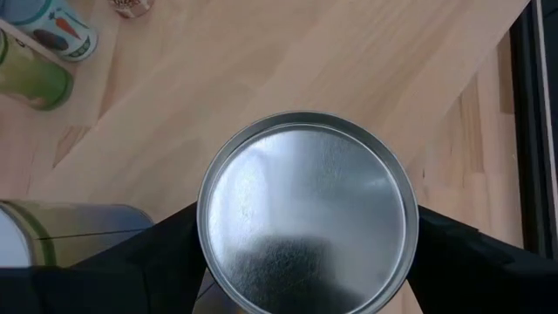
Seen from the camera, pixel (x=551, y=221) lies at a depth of 30.4 centimeters.
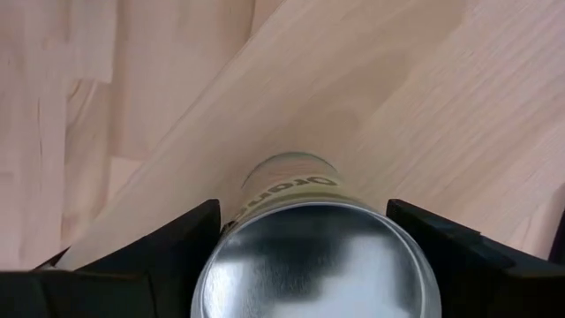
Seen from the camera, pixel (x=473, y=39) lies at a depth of 16.2 centimeters.
